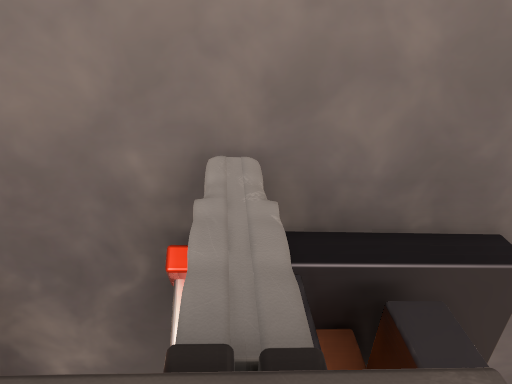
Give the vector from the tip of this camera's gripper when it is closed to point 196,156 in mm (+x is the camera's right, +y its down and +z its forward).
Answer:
(-19, -10, 25)

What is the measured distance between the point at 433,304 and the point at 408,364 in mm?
34

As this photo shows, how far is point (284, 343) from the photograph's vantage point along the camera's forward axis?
79mm

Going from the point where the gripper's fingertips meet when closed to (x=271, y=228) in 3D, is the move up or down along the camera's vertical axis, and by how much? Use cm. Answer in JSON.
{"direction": "down", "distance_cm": 1.8}

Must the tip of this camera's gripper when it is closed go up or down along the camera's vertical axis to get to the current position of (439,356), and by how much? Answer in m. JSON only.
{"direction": "down", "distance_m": 0.069}

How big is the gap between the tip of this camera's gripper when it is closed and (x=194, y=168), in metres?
0.035

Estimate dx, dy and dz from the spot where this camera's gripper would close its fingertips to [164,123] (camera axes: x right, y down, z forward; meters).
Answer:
(-0.032, -0.024, 0.016)

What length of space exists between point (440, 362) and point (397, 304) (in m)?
0.030

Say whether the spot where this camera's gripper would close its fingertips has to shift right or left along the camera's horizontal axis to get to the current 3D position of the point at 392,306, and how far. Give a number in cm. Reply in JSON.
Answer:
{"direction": "right", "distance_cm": 6.9}

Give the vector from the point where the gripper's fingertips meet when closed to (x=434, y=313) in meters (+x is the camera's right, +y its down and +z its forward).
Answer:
(0.086, 0.059, 0.002)

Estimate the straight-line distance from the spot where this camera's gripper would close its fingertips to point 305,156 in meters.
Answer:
0.046

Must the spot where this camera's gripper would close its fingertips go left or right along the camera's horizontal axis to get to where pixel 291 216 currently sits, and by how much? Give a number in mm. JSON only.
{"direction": "right", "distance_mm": 29}

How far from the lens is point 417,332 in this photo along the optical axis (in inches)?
6.28

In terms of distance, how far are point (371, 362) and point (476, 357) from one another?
5.1 cm

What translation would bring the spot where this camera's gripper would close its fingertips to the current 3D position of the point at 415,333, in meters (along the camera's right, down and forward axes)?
(0.074, 0.064, -0.009)

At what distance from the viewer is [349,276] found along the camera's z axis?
196 millimetres

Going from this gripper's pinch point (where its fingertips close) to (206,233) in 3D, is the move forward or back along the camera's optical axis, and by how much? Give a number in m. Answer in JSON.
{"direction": "back", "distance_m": 0.057}

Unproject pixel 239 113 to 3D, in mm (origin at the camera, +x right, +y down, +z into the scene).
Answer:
(-8, -36, 184)

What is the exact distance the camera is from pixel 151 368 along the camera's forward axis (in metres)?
0.259

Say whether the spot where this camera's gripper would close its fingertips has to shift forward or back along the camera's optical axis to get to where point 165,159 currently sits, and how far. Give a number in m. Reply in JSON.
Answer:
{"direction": "forward", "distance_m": 0.024}
